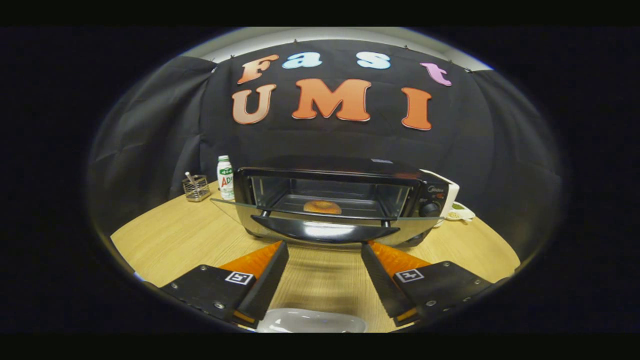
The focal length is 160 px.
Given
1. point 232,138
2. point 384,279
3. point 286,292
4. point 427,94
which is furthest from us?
point 232,138

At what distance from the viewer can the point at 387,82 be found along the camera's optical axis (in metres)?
0.553

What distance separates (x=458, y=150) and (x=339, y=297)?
90.2cm

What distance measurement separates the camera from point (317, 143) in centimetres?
71.2

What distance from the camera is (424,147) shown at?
0.638m

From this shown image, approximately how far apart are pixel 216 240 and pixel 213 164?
77.1 cm

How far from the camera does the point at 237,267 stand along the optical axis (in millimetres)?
85

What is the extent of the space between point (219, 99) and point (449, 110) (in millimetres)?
1296

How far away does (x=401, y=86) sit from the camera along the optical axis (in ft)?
1.797

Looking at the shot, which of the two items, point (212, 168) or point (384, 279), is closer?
point (384, 279)

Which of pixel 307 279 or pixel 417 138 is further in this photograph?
pixel 417 138

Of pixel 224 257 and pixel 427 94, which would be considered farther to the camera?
pixel 427 94

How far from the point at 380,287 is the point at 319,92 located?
77.4 centimetres

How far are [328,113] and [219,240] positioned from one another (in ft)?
2.222

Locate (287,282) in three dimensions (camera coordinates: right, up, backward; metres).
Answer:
(-0.062, -0.190, -0.212)

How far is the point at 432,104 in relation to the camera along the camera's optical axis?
1.807 ft

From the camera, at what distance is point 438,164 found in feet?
2.139

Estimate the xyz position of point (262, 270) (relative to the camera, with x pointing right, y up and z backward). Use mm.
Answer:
(-43, -68, -88)

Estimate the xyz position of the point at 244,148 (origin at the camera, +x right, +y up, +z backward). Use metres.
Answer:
(-0.437, 0.217, -0.786)

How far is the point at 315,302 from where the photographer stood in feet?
0.570

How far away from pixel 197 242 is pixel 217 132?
2.623ft

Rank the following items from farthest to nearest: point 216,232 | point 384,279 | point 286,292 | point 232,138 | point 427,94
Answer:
point 232,138, point 427,94, point 216,232, point 286,292, point 384,279

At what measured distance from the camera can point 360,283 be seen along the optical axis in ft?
0.700
